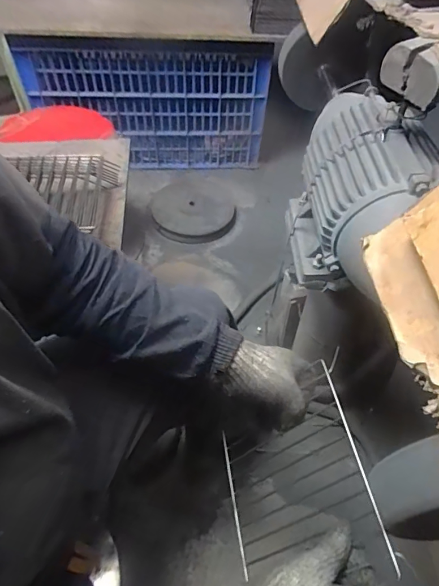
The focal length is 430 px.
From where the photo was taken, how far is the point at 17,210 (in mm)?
394

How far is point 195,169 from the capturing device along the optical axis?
1.74m

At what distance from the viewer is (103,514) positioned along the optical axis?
0.93 metres

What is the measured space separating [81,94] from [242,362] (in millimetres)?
1330

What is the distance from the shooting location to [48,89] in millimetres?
1474

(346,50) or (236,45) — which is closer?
(346,50)

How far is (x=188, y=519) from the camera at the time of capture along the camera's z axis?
0.95 meters

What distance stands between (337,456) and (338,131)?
2.285 feet

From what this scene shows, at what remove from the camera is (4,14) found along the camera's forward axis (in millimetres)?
1353

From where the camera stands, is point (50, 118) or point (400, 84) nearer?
point (400, 84)

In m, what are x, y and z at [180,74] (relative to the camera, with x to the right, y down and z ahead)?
(-0.127, -0.728, 1.448)

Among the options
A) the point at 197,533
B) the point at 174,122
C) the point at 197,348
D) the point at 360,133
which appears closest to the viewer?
the point at 197,348

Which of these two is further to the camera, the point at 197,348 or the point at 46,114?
the point at 46,114

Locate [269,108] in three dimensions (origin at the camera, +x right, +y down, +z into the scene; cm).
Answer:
(18.7, -68.9, 160.9)

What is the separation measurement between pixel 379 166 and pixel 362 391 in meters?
0.66

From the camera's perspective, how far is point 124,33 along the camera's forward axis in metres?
1.35

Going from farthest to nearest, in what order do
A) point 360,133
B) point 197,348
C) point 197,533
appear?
point 197,533
point 360,133
point 197,348

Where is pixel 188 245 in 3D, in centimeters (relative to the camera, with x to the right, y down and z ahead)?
(-10.3, -16.0, 146.4)

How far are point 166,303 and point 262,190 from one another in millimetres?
1177

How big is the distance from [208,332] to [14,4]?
1.44m

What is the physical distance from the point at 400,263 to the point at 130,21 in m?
1.31

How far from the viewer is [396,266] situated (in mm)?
433

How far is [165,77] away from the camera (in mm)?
1455
